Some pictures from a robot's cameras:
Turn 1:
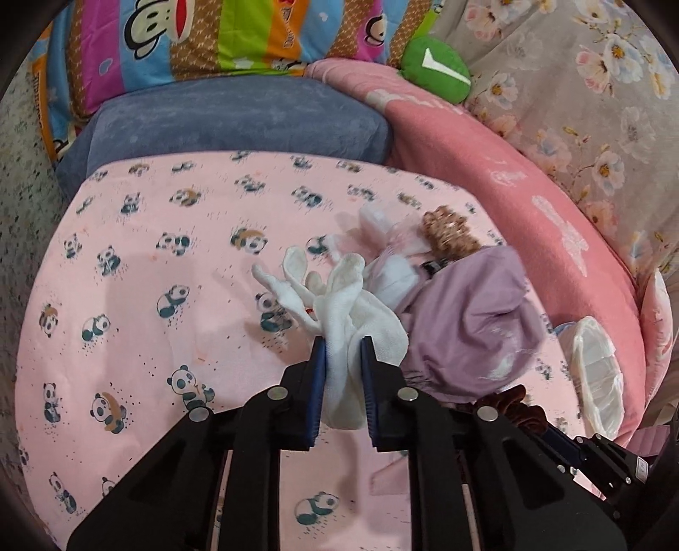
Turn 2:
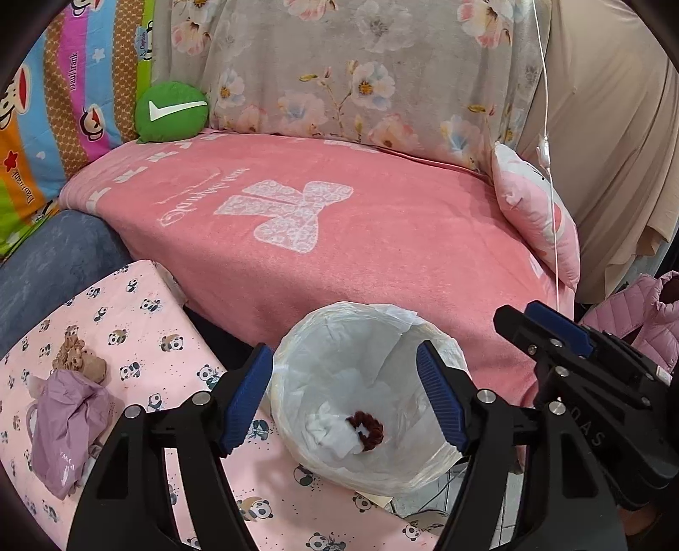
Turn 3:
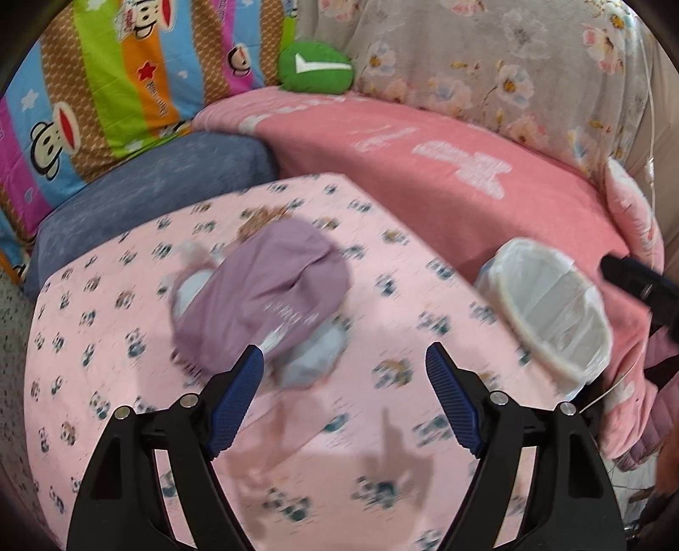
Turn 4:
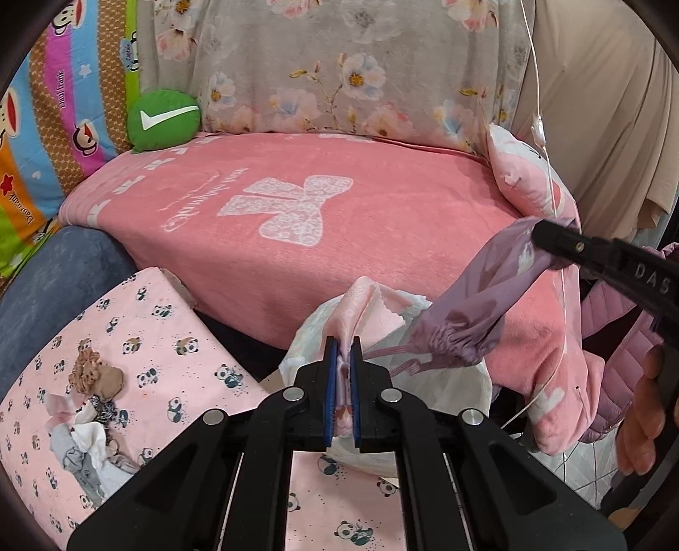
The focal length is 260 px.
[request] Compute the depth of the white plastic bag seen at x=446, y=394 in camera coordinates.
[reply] Around 11.4 in
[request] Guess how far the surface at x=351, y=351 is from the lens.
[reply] Around 4.2 in
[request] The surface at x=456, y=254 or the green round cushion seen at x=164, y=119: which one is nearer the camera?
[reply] The surface at x=456, y=254
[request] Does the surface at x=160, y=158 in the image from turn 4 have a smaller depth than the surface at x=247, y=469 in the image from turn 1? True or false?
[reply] False
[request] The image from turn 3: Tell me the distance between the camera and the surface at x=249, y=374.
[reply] Around 3.8 in
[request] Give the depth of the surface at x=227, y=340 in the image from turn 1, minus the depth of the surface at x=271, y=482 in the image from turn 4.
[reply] 5.1 in
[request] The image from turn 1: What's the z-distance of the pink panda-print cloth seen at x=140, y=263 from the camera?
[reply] Around 7.1 in
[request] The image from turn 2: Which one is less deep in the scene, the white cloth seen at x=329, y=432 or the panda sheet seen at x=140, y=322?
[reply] The panda sheet
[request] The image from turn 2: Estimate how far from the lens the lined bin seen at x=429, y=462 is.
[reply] Around 8.4 in
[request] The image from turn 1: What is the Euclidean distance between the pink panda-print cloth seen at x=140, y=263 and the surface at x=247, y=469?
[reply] Around 8.5 in
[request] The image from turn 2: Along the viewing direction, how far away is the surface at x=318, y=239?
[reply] Around 16.3 in
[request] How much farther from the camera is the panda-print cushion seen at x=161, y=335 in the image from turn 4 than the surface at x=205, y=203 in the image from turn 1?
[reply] 2.2 in
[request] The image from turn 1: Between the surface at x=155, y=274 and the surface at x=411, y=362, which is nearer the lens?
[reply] The surface at x=411, y=362
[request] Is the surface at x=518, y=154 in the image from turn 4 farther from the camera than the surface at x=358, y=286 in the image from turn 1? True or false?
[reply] True
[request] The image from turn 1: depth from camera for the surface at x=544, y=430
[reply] Around 4.6 in
